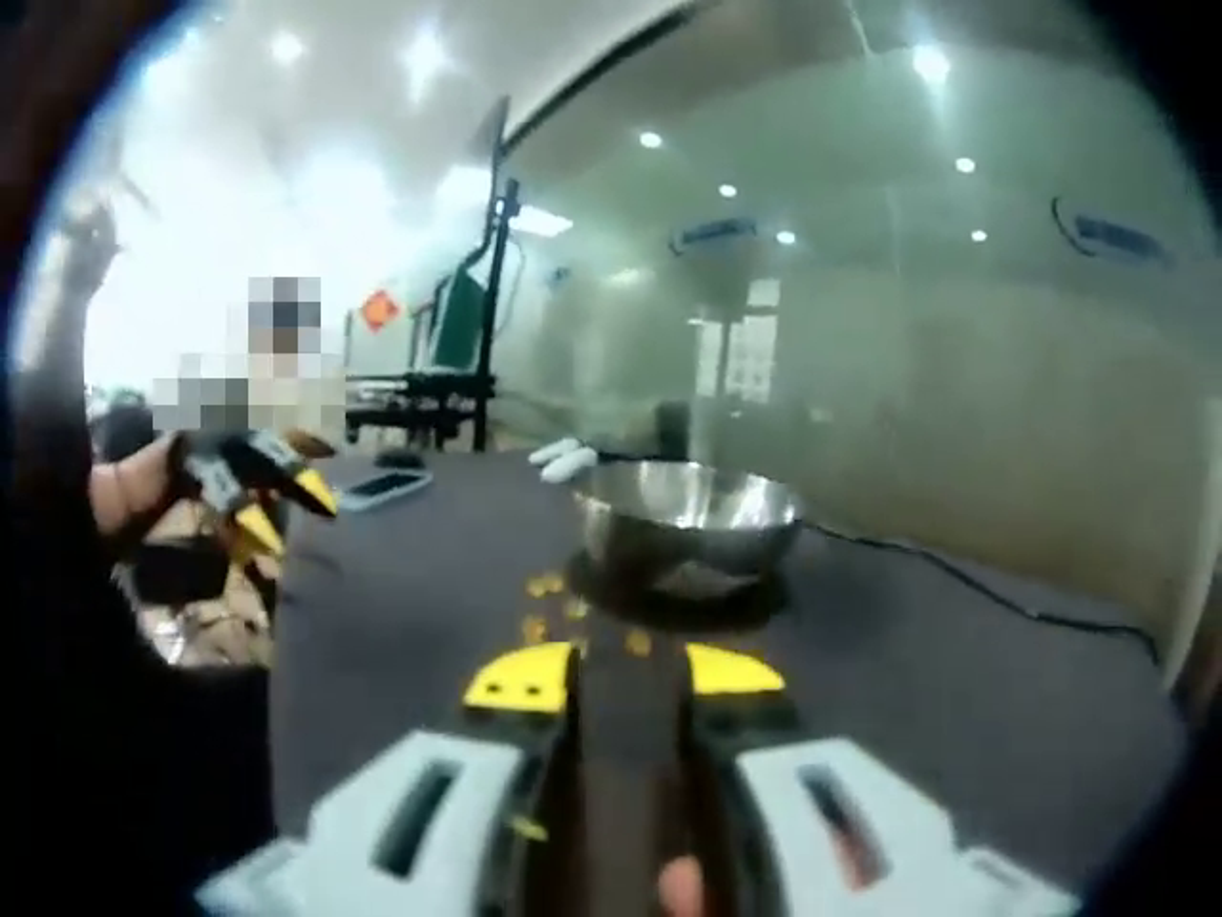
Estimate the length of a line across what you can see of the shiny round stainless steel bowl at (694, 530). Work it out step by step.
True size ≈ 15.3 cm
Edges: (578, 507), (788, 548)
Size in the image = sqrt((788 - 578)^2 + (548 - 507)^2) = 214 px
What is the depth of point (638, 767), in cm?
14.9
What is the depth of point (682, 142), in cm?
75.6
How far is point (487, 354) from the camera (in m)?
0.98
